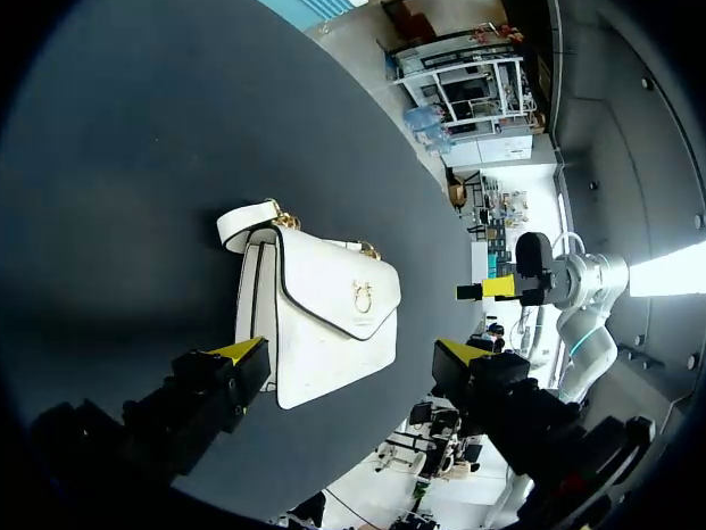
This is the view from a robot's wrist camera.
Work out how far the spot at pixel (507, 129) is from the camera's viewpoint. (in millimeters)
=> Approximately 3137 mm.
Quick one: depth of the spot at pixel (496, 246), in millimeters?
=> 4532 mm or so.
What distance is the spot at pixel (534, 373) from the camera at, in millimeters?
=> 1141 mm or so.
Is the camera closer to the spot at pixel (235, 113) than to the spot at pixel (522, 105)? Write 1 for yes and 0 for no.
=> 1
